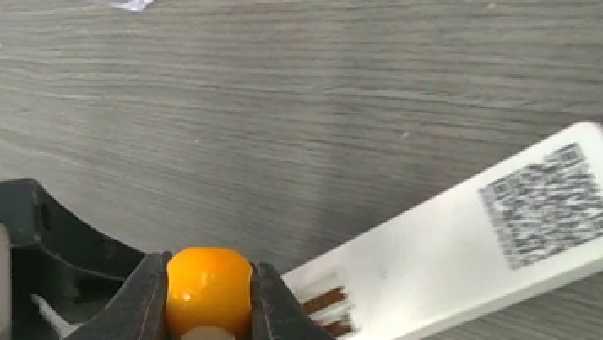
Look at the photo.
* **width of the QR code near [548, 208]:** 2.7 centimetres
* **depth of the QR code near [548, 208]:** 17.4 centimetres
